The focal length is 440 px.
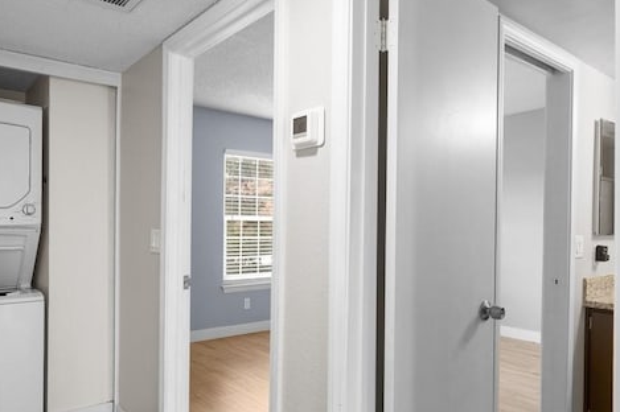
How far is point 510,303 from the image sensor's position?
5358 millimetres

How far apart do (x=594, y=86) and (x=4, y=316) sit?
3.72 metres

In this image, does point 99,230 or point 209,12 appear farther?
point 99,230

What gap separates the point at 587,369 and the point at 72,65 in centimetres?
357

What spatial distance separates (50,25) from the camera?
209cm

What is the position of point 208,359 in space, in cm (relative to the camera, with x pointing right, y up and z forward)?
(-96, -145, 402)

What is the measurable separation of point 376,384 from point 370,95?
872 mm

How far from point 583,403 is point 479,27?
2293 mm

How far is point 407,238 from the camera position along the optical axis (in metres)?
1.37

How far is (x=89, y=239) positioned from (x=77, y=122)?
0.74 m

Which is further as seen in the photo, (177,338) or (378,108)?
(177,338)

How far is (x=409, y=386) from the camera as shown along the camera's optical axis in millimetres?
1347

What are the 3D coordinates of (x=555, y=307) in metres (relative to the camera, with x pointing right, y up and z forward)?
(1.39, -0.58, 2.62)

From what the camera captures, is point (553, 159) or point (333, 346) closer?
point (333, 346)

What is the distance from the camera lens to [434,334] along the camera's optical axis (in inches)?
57.0

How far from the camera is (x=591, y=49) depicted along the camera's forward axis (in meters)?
2.63

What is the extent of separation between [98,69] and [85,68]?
80mm

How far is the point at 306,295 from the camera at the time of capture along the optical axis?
1428 mm

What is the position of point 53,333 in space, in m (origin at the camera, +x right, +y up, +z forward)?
(-1.57, -0.78, 2.52)

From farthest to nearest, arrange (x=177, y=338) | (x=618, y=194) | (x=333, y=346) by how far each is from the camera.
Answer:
(x=177, y=338)
(x=333, y=346)
(x=618, y=194)

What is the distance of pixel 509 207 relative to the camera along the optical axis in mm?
5426

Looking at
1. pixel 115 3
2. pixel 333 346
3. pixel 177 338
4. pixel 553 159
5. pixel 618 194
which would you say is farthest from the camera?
pixel 553 159

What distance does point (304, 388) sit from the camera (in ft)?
4.61
